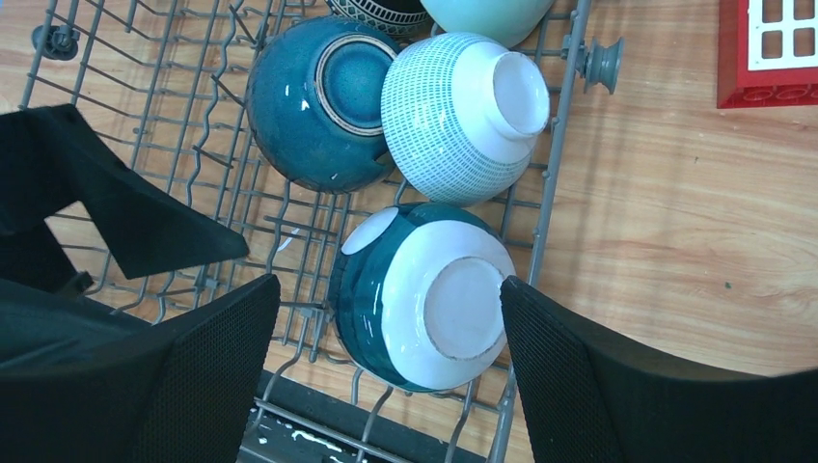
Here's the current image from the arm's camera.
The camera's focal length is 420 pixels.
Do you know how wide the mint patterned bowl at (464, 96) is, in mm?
Best guess: 95mm.
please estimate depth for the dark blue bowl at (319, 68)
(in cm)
It's roughly 23.5cm from the lens.
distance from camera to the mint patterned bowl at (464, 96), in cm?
Roughly 22.0cm from the viewpoint.
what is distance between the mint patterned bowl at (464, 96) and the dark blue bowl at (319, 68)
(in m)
Roughly 0.084m.
